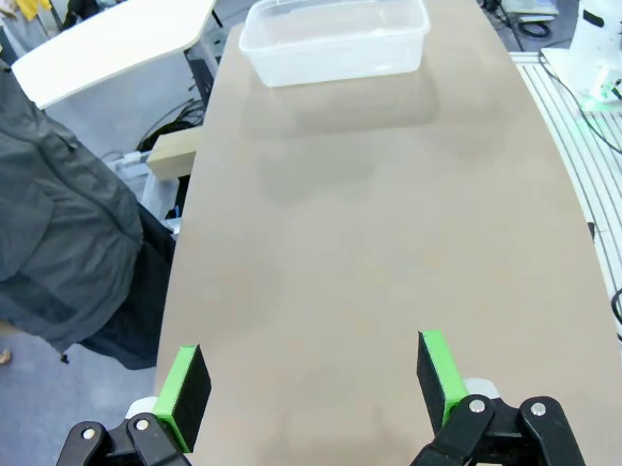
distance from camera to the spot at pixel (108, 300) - 60.5 cm
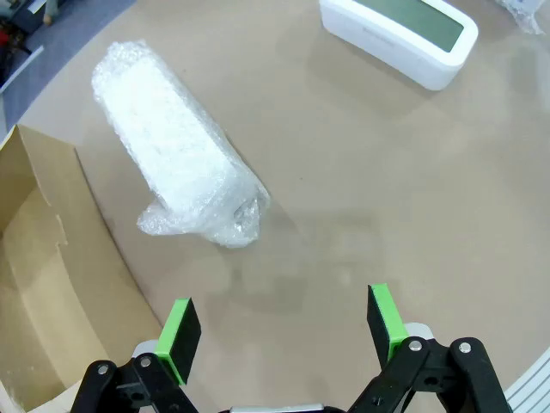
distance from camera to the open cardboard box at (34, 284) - 28.7 cm
